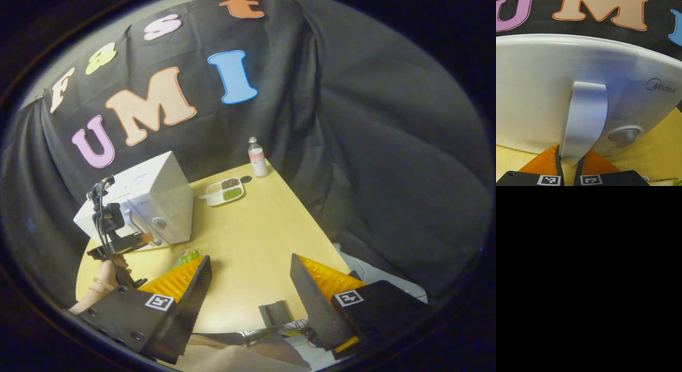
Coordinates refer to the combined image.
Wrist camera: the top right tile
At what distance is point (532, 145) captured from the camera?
0.508 ft

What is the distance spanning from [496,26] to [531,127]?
0.557 meters

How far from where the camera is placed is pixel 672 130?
0.315 meters

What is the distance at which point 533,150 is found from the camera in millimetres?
169

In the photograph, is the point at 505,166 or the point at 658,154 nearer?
the point at 505,166

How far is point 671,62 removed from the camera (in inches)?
3.22

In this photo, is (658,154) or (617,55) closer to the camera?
(617,55)

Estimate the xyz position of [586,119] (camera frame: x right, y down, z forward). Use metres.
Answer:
(-0.001, 0.019, 0.076)

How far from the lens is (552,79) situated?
84 millimetres

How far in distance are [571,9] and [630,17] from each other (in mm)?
234

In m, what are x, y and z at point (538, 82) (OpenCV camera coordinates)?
(-0.036, -0.009, 0.085)

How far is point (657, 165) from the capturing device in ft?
0.681

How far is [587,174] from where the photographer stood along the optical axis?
0.081 m

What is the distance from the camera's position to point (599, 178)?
70mm

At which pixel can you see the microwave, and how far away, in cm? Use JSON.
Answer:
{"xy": [515, 88], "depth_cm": 8.6}

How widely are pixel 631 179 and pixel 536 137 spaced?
122mm

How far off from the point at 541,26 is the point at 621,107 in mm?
447
